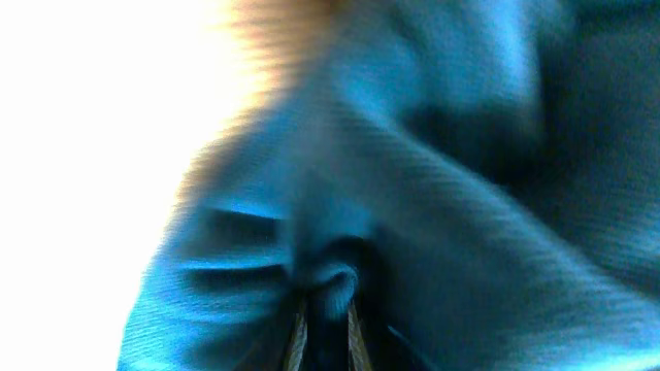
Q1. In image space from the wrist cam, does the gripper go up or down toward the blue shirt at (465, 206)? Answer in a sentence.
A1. The gripper, to aim squarely at the blue shirt at (465, 206), must move in the image up.

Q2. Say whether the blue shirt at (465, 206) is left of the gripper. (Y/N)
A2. N

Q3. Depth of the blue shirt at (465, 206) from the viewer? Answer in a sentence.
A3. The distance from the camera to the blue shirt at (465, 206) is 0.079 m.

